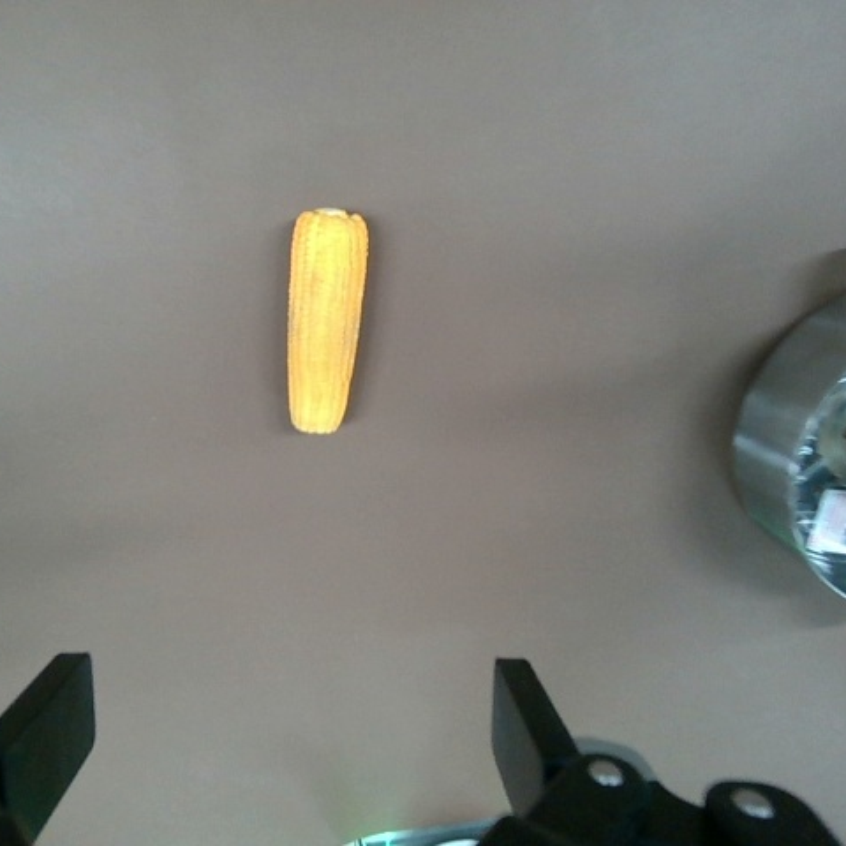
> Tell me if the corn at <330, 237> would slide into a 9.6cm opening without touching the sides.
Yes.
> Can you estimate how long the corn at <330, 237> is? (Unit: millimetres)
close to 156mm
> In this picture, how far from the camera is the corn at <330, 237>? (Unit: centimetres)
44.1cm.
